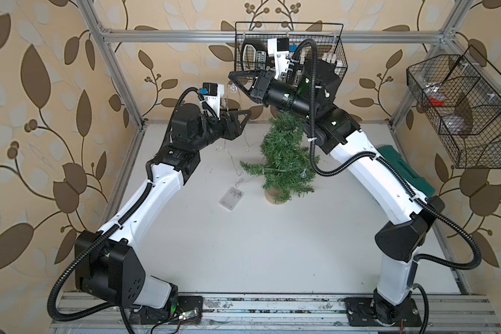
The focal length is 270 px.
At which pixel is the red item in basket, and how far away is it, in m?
(437, 103), 0.836 m
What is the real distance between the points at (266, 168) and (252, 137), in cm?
12.0
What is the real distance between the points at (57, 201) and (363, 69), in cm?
113.2
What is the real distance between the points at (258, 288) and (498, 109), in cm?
81.9
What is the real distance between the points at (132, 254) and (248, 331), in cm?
47.9
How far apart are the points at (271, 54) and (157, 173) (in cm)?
34.3
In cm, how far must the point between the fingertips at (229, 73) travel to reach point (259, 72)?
7.4
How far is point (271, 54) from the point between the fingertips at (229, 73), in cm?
10.3
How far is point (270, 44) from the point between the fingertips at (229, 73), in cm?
11.0
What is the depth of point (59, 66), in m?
0.774
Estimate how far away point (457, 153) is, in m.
0.650
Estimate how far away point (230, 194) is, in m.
0.990
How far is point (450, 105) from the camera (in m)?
0.853
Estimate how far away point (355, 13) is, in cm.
88.9
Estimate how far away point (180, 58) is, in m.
1.028
